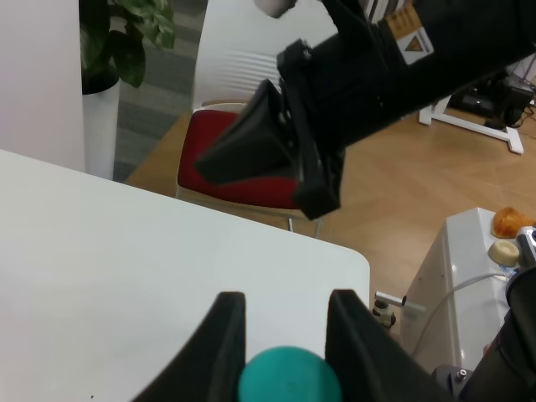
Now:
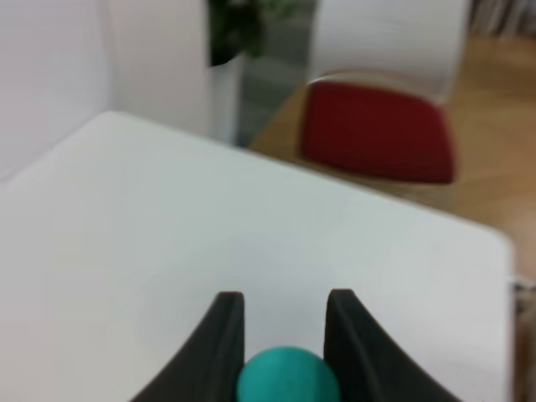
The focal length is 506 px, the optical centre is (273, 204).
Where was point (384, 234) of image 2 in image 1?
[260, 260]
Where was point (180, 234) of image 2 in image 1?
[44, 271]
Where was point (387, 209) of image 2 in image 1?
[263, 236]
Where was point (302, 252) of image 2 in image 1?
[179, 282]
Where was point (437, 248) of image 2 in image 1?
[309, 271]
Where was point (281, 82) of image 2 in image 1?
[165, 111]
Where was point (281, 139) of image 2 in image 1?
[165, 168]
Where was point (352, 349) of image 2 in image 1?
on the gripper
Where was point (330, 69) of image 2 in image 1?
[211, 100]
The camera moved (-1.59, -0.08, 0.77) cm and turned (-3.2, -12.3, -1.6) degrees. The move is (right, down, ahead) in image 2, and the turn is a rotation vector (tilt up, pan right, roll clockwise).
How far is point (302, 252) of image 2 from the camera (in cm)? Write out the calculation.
Match in image 1: (179, 282)
Lens distortion: small
Corrected for the turn = (179, 282) rotated by (3.2, 12.3, 1.6) degrees = (287, 251)
Parallax in x = 287 - 302 = -15 px
Pixels from centre = 287 - 273 = 14 px
Depth = (focal length × move right - pixels from centre × move ahead) / parallax = (506 × (-1.59) - 14 × 0.77) / (-15) = (-804.54 - 10.78) / (-15) = -815.32 / (-15) = 54.4 cm
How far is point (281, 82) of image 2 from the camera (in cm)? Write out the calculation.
Match in image 1: (165, 111)
Lens distortion: small
Corrected for the turn = (165, 111) rotated by (3.2, 12.3, 1.6) degrees = (278, 82)
Parallax in x = 278 - 281 = -3 px, too small to triangulate
Depth by eye ≈ 215.1 cm
